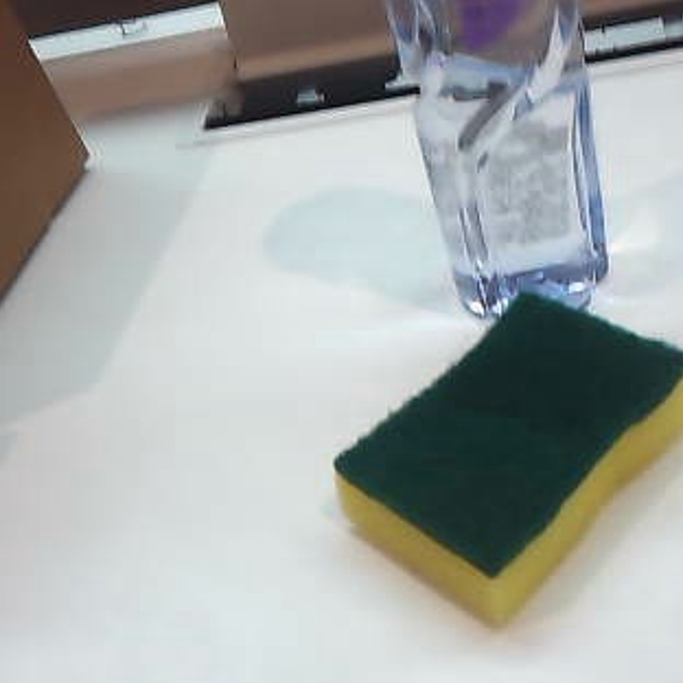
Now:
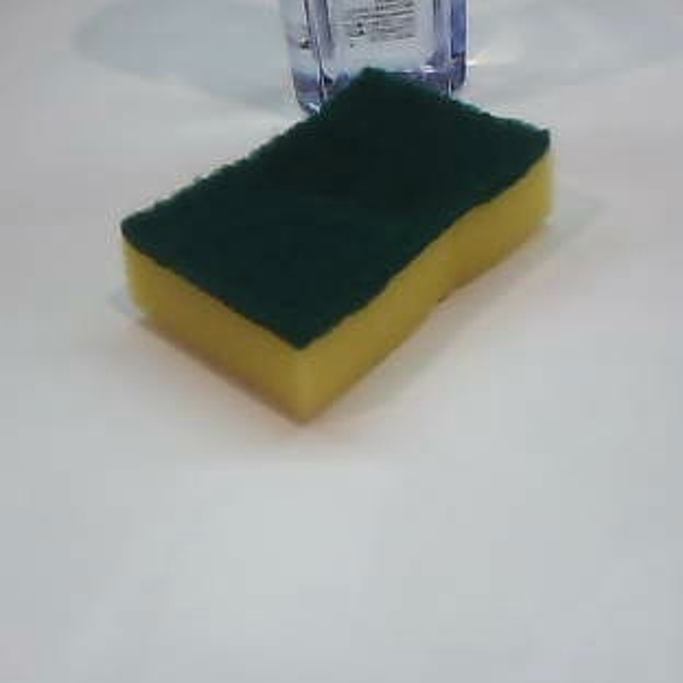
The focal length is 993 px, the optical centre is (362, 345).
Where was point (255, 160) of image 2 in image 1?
[436, 391]
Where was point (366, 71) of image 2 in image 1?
[522, 297]
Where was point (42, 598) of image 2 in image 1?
out of view
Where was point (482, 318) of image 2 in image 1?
[643, 521]
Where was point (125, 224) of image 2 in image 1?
[337, 460]
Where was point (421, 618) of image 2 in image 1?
out of view
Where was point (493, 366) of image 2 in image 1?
[657, 570]
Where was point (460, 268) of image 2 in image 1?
[620, 476]
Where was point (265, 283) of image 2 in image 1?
[457, 514]
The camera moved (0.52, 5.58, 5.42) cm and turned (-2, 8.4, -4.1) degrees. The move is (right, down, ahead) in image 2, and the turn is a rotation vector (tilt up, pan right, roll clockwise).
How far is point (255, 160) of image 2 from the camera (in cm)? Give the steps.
Same point in image 1: (436, 391)
Lens distortion: small
Corrected for the turn = (436, 391) rotated by (2, -8.4, 4.1) degrees = (288, 356)
Shift in y = 356 − 160 = 196 px
Pixels from centre = 356 − 345 = 11 px
Depth = (focal length × move down − pixels from centre × move ahead) / shift = (993 × 5.58 − 11 × 5.42) / 196 = (5540.94 − 59.62) / 196 = 5481.32 / 196 = 28.0 cm
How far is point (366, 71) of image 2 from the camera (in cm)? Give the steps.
Same point in image 1: (522, 297)
Lens distortion: small
Corrected for the turn = (522, 297) rotated by (2, -8.4, 4.1) degrees = (380, 269)
Shift in y = 269 − 71 = 198 px
Pixels from centre = 269 − 345 = -76 px
Depth = (focal length × move down − pixels from centre × move ahead) / shift = (993 × 5.58 − (-76) × 5.42) / 198 = (5540.94 − (-411.92)) / 198 = 5952.86 / 198 = 30.1 cm
